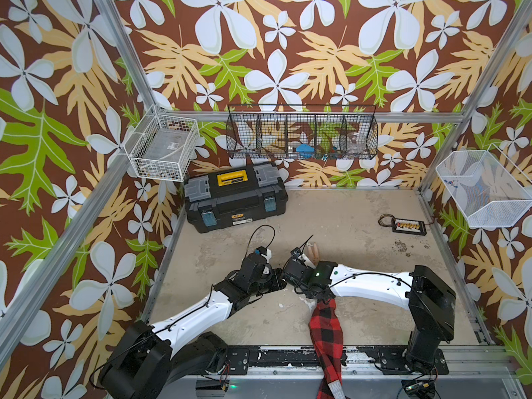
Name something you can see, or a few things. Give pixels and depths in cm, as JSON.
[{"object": "black plastic toolbox", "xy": [235, 196], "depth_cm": 97.0}, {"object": "red black wire loop", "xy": [393, 223], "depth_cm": 108.3}, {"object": "blue object in basket", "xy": [306, 151], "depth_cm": 95.4}, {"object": "black wire basket back", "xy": [277, 130], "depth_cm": 100.3}, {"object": "black charging board yellow connectors", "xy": [403, 225], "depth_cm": 106.5}]
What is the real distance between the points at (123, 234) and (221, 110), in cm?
55.9
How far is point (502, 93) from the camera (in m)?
0.793
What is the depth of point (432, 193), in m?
1.209
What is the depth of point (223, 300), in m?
0.584
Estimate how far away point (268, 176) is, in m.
1.023
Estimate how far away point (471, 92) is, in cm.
89.6
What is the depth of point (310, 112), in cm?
94.0
